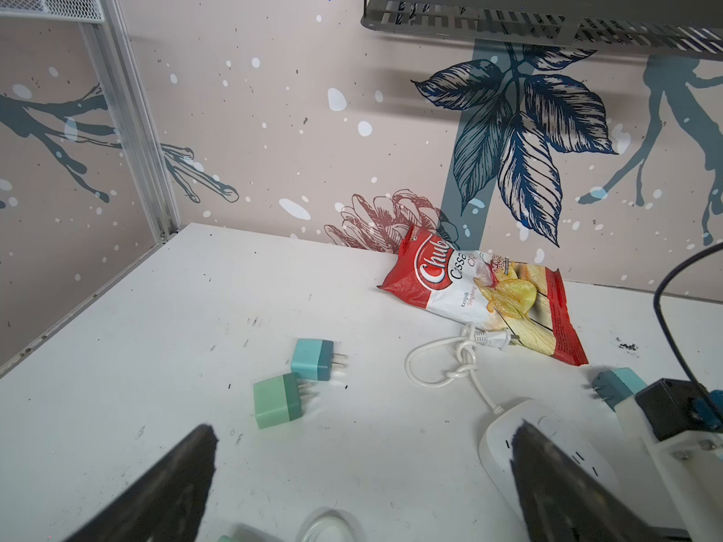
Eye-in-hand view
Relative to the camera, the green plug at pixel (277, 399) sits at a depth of 31.9cm.
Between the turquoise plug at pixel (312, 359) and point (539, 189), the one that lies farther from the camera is point (539, 189).
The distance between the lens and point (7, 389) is 33.4cm.
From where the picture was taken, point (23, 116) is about 38.9cm away.
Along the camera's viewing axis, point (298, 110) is 50.5cm out.
